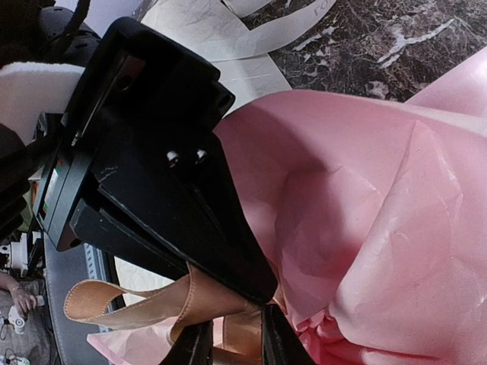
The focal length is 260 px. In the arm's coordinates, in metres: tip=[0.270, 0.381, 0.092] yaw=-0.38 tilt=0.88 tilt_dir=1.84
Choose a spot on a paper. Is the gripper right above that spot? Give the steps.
Paper: at (365, 213)
Where the gripper would land: (237, 315)
Gap right in the picture ≈ 0.045 m
Gap up in the picture ≈ 0.038 m
Picture right, in the arm's axes = (cos(yaw), sin(yaw)) = (cos(-0.38), sin(-0.38)) = (0.929, -0.371)
Picture up, in the arm's axes = (-sin(yaw), cos(yaw)) = (0.371, 0.929)
Move = gap right × picture right + gap up × picture up = 0.045 × (0.929, -0.371) + 0.038 × (0.371, 0.929) = (0.056, 0.019) m
Goal = tip + move = (0.270, 0.381) + (0.056, 0.019) = (0.326, 0.400) m
Length of the move = √(0.056² + 0.019²) = 0.059 m
Lined up (within 0.02 m)? 0.059 ≥ 0.02, so no
